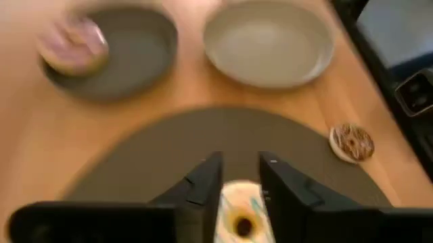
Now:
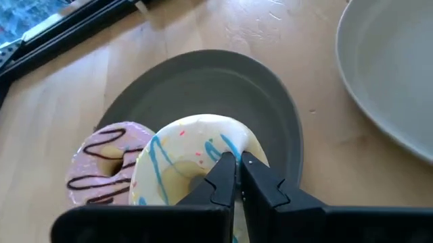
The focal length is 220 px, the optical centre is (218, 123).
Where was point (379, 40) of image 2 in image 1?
[221, 28]
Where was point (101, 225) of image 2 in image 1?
on the gripper
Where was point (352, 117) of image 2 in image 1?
[198, 53]
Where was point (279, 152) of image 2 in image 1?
[161, 57]
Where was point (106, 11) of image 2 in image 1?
out of view
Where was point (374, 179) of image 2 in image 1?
[195, 75]
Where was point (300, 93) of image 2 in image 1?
[182, 40]
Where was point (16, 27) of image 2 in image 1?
out of view
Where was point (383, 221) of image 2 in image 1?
on the gripper
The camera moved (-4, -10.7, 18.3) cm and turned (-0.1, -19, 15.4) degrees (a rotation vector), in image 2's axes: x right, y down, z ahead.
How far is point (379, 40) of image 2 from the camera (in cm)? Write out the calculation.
In image 1: (221, 28)
Lens distortion: small
Corrected for the turn = (221, 28) rotated by (0.1, 19, -15.4) degrees = (269, 16)
Disparity in x = 269 − 379 = -110 px
Pixels from centre = 269 − 218 = 51 px
Depth = (focal length × move right − pixels from centre × move ahead) / disparity = (220 × (-4) − 51 × 18.3) / (-110) = (-880 − 933.3) / (-110) = -1813.3 / (-110) = 16.5 cm
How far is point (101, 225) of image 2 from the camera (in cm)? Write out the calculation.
In image 1: it moves with the camera, so can't triangulate
Estimated depth ≈ 3.5 cm
